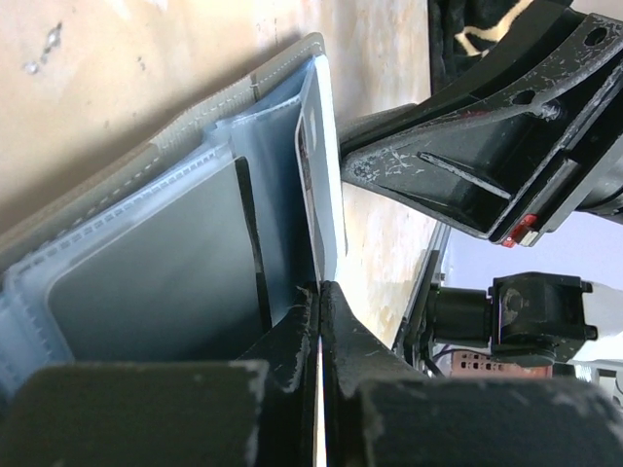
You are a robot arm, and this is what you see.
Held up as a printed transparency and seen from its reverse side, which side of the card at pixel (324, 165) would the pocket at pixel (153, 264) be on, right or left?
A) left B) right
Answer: B
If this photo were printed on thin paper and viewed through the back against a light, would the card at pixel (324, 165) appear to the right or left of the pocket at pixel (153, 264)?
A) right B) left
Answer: B
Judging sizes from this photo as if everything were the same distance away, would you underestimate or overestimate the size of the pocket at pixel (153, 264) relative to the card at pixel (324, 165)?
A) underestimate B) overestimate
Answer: B
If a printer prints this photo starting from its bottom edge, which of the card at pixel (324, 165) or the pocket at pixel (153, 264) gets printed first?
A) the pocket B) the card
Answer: A
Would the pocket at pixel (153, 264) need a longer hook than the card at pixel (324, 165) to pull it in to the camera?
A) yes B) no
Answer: B
